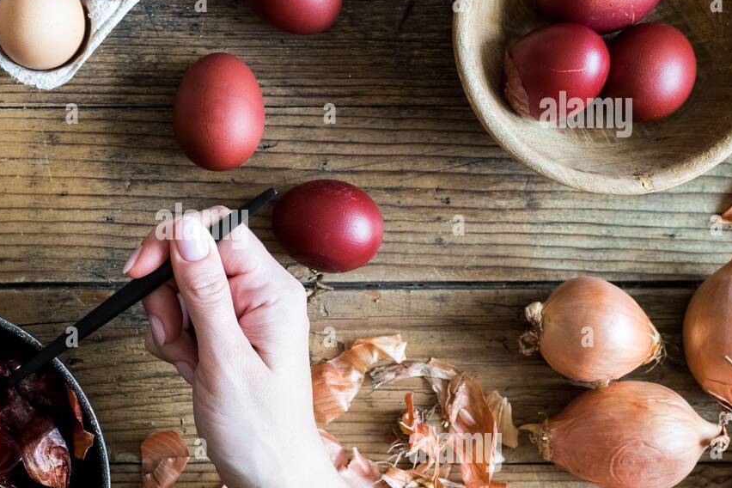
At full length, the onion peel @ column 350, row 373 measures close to 55 mm.
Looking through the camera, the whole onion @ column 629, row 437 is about 601 mm away.
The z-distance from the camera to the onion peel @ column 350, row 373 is 624 mm.
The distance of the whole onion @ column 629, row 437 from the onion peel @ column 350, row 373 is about 137 mm.
